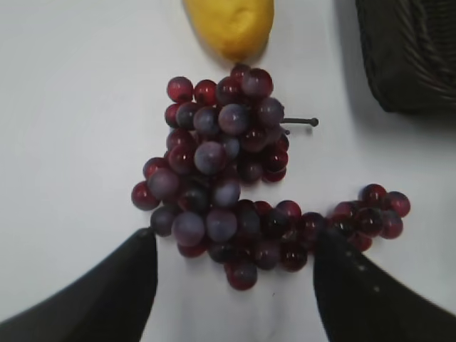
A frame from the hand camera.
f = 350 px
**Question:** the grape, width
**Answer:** approx. 1.5 cm

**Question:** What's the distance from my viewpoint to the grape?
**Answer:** approx. 19.0 cm

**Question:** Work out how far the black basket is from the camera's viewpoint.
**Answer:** approx. 18.5 cm

